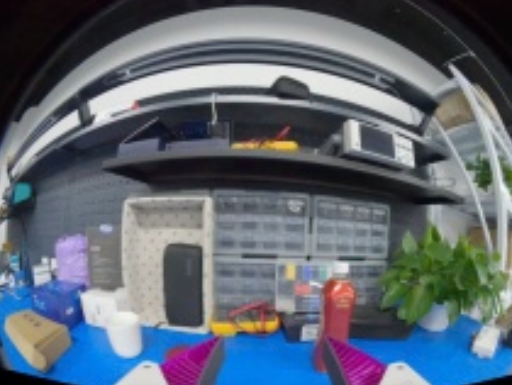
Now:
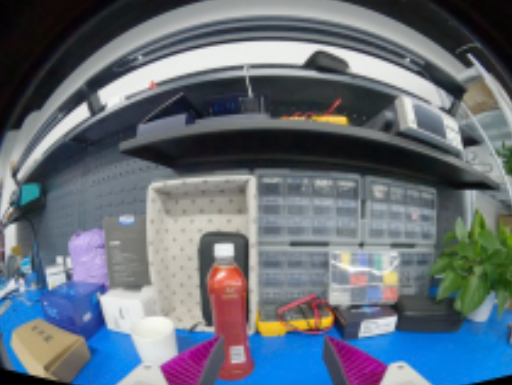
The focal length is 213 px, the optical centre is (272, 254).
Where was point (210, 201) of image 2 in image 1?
[175, 216]
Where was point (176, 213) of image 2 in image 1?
[147, 225]
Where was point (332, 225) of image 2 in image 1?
[281, 239]
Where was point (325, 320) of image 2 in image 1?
[271, 324]
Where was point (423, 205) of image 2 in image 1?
[373, 221]
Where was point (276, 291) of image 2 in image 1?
[230, 297]
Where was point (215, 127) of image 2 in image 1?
[179, 154]
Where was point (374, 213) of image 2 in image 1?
[321, 229]
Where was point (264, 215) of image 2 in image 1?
[220, 230]
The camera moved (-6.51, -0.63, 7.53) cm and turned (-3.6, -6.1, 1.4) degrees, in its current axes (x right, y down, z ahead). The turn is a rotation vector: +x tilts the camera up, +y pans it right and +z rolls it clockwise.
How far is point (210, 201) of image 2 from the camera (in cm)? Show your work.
In image 1: (175, 216)
Lens distortion: too large to triangulate
Depth by eye ≈ 49.8 cm
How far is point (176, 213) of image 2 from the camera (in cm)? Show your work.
In image 1: (147, 225)
Lens distortion: too large to triangulate
Depth by eye ≈ 50.3 cm
